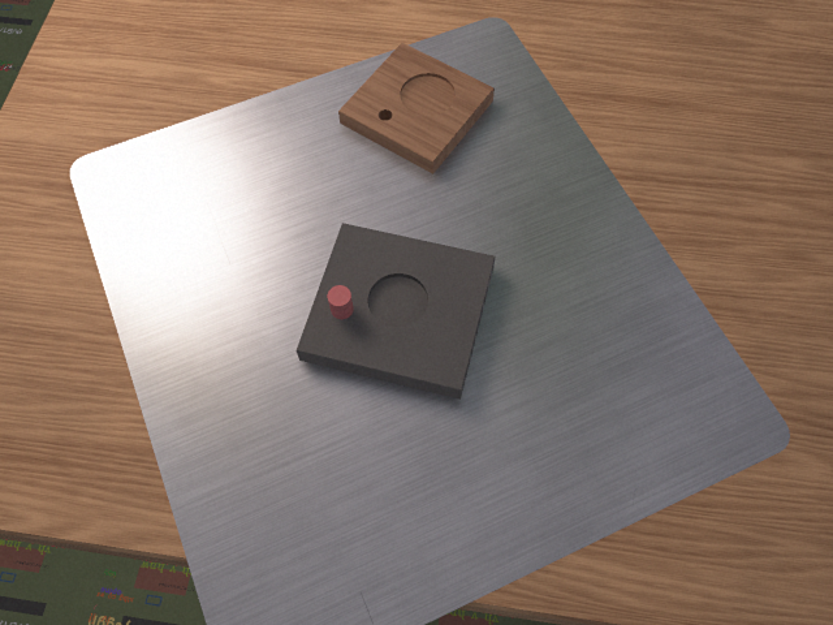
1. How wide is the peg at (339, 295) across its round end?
1.5 centimeters
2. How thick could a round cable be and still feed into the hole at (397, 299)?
4.0 centimeters
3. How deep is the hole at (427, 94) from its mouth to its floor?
0.3 centimeters
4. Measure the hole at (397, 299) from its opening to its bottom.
0.5 centimeters
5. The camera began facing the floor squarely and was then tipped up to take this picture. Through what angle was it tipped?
27 deg
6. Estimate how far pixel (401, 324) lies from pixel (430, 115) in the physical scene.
17.5 centimeters
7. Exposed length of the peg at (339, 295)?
1.9 centimeters
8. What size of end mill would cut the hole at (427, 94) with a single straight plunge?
4.2 centimeters
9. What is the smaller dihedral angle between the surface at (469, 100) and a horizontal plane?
0 deg
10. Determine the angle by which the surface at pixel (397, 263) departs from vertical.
90 deg
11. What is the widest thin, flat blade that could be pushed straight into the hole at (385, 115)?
1.1 centimeters
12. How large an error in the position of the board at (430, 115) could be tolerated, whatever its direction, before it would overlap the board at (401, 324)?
6.7 centimeters
